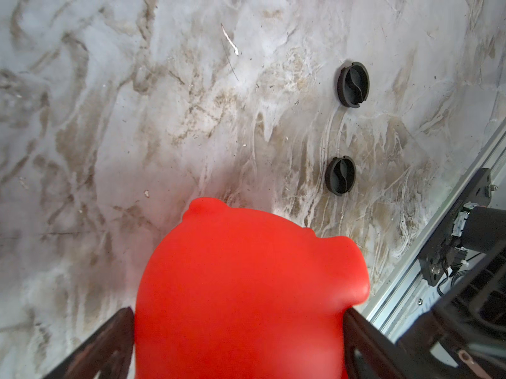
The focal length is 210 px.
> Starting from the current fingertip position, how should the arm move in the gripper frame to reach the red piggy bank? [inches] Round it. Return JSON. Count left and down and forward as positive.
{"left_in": 0, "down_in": -1, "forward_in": 0}
